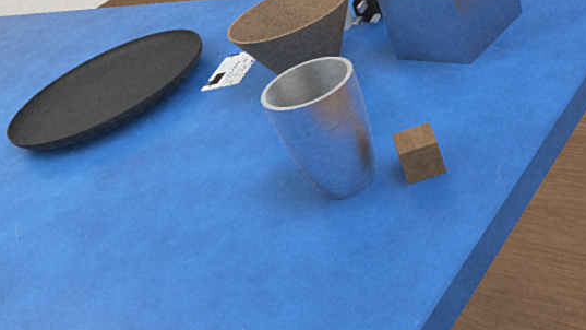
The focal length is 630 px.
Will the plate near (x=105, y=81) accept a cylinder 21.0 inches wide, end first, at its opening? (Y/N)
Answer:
N
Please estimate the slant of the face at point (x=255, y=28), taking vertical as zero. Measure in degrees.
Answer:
27 deg
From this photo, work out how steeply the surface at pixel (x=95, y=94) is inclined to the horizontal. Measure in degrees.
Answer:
0 deg
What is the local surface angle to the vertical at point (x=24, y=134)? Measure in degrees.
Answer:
64 deg
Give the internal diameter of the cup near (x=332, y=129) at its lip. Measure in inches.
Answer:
2.5 inches
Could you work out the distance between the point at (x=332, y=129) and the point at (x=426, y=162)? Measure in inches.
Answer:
2.9 inches
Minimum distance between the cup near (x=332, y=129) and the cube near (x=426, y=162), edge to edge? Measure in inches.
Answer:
0.6 inches
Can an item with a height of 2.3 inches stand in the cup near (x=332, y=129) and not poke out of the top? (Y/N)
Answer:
Y
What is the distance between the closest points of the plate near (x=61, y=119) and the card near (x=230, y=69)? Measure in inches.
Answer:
1.1 inches
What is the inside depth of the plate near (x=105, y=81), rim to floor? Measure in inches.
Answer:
0.9 inches
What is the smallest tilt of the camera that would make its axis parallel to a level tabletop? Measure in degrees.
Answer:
31 deg
